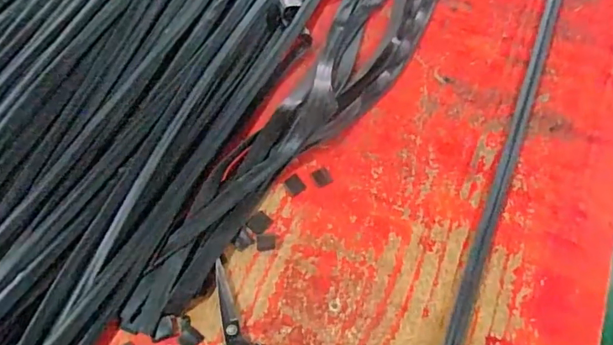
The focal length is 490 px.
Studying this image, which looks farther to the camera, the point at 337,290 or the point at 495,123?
the point at 495,123

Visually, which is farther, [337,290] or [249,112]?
[249,112]

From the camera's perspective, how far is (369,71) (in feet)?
2.686

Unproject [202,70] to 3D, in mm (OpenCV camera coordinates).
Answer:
(-165, -162, 768)

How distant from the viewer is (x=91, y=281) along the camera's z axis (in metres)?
0.598

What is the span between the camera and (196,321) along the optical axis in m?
0.613

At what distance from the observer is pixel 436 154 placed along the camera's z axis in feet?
2.467

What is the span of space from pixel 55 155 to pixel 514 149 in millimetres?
674

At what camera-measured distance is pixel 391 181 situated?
726mm

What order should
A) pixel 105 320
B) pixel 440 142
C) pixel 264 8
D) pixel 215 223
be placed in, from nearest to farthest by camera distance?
1. pixel 105 320
2. pixel 215 223
3. pixel 440 142
4. pixel 264 8

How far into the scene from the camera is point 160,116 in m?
0.719

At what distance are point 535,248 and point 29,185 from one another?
69.4 cm

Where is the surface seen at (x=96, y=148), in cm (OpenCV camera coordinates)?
(-30.1, -3.4, 68.3)

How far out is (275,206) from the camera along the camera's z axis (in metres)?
0.693

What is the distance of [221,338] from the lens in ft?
1.978

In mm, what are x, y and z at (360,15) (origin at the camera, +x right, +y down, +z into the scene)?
(95, -278, 877)

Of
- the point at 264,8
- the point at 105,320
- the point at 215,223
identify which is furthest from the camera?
the point at 264,8

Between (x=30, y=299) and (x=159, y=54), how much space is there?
0.415 meters

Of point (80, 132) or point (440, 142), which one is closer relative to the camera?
point (80, 132)

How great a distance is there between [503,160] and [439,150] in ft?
0.311

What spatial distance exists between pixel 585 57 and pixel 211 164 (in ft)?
2.124

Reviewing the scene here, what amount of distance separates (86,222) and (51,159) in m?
0.111

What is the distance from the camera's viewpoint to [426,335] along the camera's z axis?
0.621 metres
